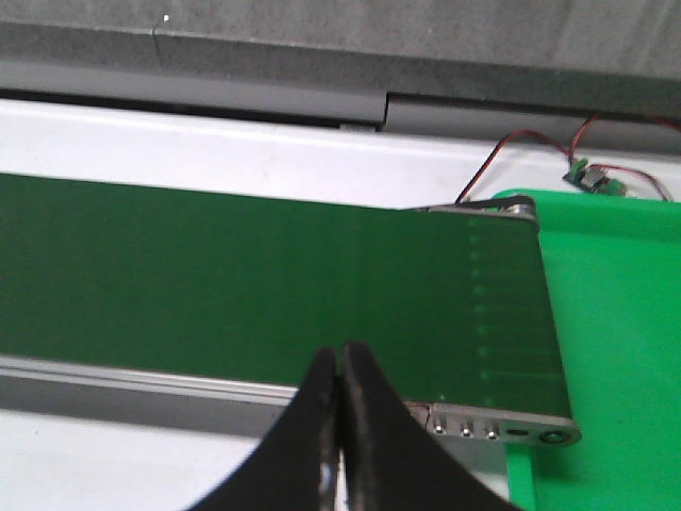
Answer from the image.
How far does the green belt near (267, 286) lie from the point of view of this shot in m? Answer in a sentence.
I'd estimate 0.340 meters.

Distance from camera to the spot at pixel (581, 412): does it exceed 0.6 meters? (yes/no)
No.

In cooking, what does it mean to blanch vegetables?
Boil them briefly, then cool them quickly.

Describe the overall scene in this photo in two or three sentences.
A flat, dark green surface like a conveyor belt, with a metal frame, lies across a white surface. To its right is a bright green area, with a small electronic part and thin wires near its far edge. Dark, pointed gripper fingers reach in from the bottom, and a grey ledge runs across the back.

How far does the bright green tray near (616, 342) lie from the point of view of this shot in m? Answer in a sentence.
I'd estimate 0.395 meters.

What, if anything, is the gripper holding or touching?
The gripper does not appear to be holding anything.

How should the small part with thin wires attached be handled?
Gently, without pulling the wires.

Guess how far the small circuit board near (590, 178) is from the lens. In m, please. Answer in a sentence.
It's 0.511 meters away.

